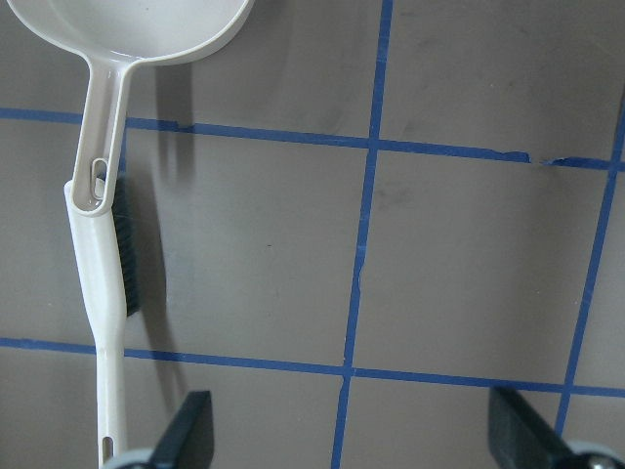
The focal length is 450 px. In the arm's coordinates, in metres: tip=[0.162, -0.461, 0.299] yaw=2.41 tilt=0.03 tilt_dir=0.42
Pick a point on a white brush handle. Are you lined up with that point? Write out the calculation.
White brush handle: pixel (94, 236)
Going straight down, the gripper lands at: (331, 256)
Gap right in the image ~ -0.211 m
Gap up in the image ~ 0.030 m
Image right, in the arm's axes = (cos(yaw), sin(yaw)) = (cos(2.41), sin(2.41)) = (-0.744, 0.668)
Image up, in the arm's axes = (-sin(yaw), cos(yaw)) = (-0.668, -0.744)
Move = gap right * image right + gap up * image up = -0.211 * (-0.744, 0.668) + 0.030 * (-0.668, -0.744) = (0.137, -0.163) m
Goal = tip + move = (0.162, -0.461) + (0.137, -0.163) = (0.299, -0.624) m
Length of the move = sqrt(0.137**2 + (-0.163)**2) = 0.213 m
Lined up (within 0.02 m)? 0.213 >= 0.02, so no
